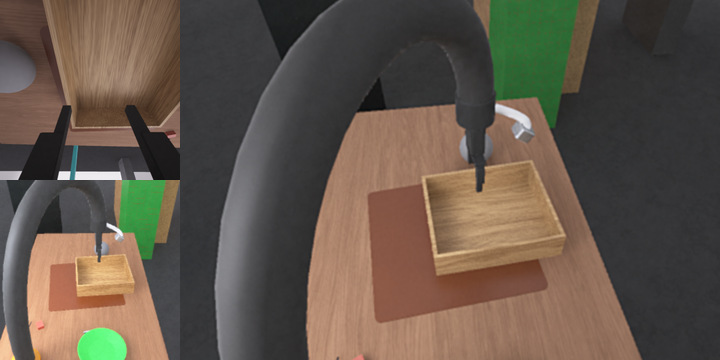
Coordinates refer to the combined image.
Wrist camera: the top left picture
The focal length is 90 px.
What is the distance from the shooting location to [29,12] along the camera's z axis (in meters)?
0.122

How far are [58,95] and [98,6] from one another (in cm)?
18.0

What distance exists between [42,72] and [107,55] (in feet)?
0.428

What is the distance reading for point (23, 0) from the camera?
11.4 cm

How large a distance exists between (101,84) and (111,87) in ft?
0.078

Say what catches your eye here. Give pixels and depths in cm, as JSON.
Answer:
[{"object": "bin", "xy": [117, 59], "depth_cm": 15.6}, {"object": "block", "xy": [171, 134], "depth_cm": 30.5}, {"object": "ball", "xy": [15, 68], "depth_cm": 10.9}]

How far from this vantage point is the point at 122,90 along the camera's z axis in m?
0.197

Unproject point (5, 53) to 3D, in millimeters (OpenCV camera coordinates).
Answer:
(-101, -44, 104)

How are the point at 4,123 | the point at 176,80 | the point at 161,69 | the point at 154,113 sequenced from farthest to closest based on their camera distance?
the point at 4,123 > the point at 154,113 > the point at 161,69 > the point at 176,80

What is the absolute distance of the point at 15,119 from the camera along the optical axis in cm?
26.5

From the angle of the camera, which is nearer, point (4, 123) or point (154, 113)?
point (154, 113)

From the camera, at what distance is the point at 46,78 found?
182 mm

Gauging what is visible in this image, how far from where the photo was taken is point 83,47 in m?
0.144

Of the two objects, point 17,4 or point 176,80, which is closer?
point 17,4

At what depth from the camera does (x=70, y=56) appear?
0.147 meters

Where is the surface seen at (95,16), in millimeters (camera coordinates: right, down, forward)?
(7, -102, 121)

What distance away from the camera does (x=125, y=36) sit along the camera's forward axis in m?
0.135

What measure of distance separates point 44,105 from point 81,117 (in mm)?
107
